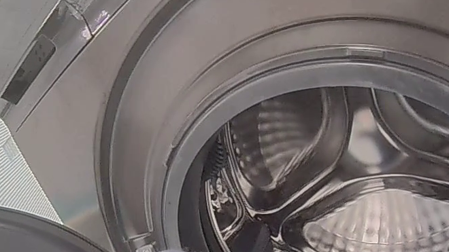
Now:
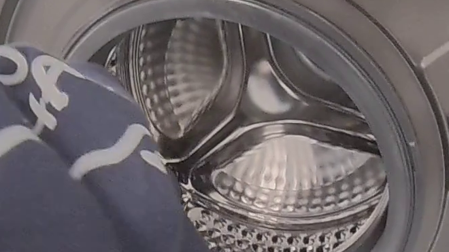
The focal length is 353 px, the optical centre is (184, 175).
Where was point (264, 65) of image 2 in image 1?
[365, 116]
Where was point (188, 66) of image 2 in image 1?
[282, 115]
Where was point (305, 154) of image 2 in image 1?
[407, 207]
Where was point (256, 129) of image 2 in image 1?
[357, 183]
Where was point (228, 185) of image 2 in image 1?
[318, 238]
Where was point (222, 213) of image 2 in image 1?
out of view
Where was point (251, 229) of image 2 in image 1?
out of view
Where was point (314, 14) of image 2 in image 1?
out of view
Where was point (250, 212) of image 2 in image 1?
out of view
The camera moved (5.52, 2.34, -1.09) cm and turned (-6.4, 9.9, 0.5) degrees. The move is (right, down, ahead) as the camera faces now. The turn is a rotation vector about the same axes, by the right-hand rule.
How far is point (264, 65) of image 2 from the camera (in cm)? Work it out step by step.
In image 1: (365, 116)
Lens distortion: too large to triangulate
Depth ≈ 48.2 cm
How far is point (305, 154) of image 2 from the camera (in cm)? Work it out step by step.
In image 1: (407, 207)
Lens distortion: too large to triangulate
Depth ≈ 53.6 cm
